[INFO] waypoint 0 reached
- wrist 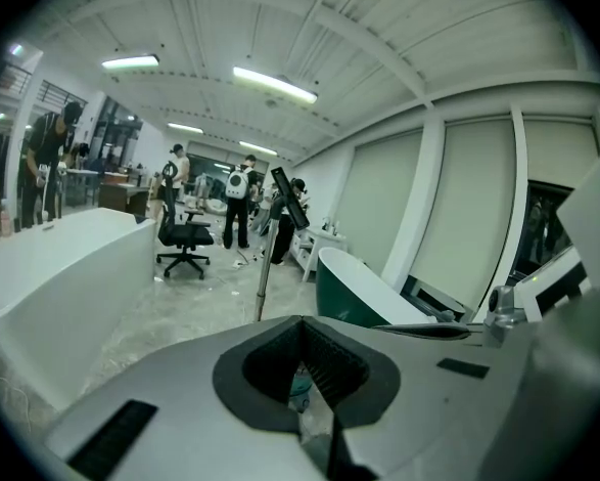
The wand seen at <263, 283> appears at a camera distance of 0.63 m.
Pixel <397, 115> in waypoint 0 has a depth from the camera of 1.73 m.
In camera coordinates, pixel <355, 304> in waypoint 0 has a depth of 1.07 m.
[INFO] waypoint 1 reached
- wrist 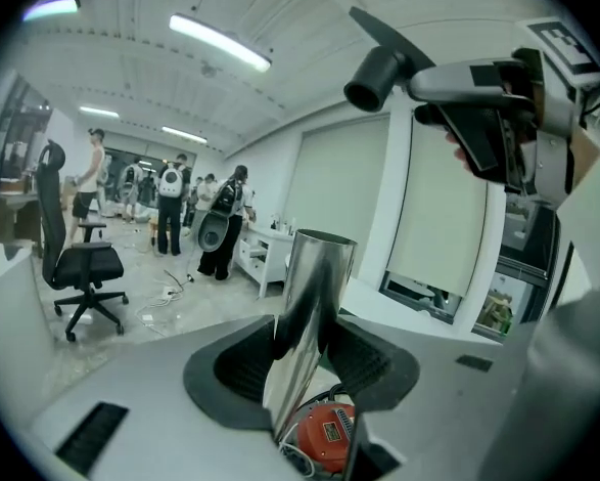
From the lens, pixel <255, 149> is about 3.38 m away.
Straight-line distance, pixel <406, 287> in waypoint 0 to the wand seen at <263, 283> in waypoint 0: 1.83 m.
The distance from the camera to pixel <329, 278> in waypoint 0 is 1.31 m.
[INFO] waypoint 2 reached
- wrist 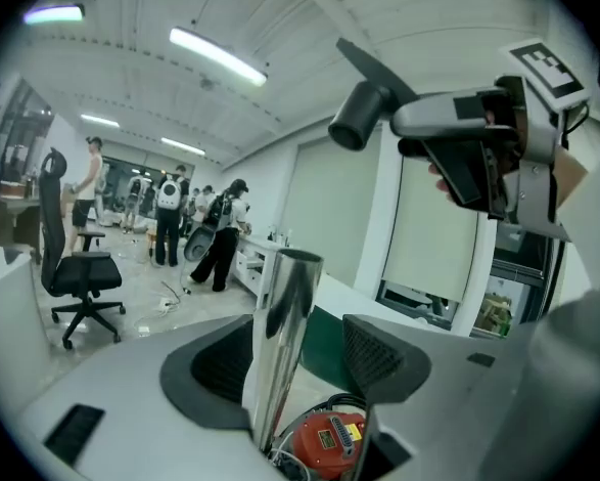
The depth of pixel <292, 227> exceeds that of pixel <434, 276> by 1.29 m.
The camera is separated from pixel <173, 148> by 3.42 m.
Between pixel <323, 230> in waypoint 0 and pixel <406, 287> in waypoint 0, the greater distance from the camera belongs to pixel <323, 230> in waypoint 0.
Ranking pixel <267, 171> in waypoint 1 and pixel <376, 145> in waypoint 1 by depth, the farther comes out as pixel <267, 171> in waypoint 1.
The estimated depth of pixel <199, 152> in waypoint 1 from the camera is 3.85 m.
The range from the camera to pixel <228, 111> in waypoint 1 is 2.49 m.
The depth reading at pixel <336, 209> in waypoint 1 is 1.93 m.
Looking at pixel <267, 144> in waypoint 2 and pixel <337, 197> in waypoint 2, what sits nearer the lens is pixel <337, 197> in waypoint 2.
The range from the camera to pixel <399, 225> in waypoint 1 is 1.40 m.
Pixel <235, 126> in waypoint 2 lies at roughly 2.76 m from the camera.
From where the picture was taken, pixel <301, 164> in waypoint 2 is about 2.54 m away.
